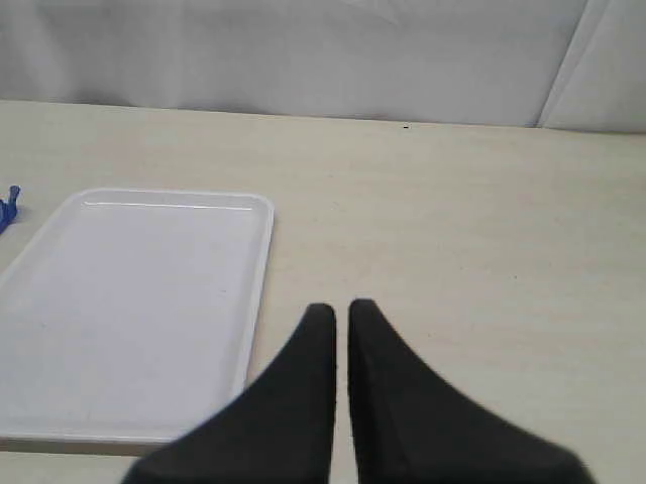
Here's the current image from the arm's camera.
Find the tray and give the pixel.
column 131, row 303
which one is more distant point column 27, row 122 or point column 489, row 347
Point column 27, row 122.
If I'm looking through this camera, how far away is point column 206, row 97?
63.4 cm.
